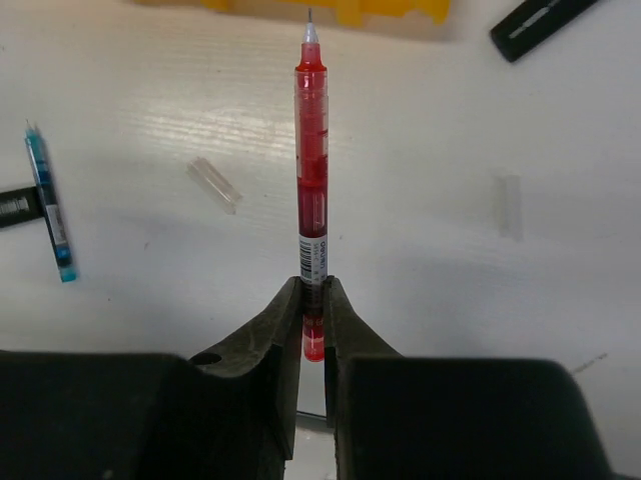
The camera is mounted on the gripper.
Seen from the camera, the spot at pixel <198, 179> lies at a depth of 11 in.
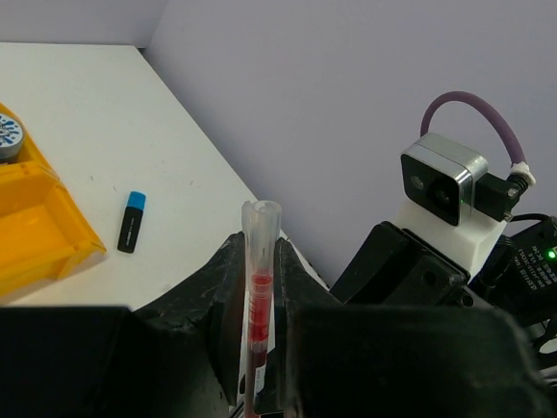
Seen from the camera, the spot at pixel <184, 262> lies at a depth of 24 in.
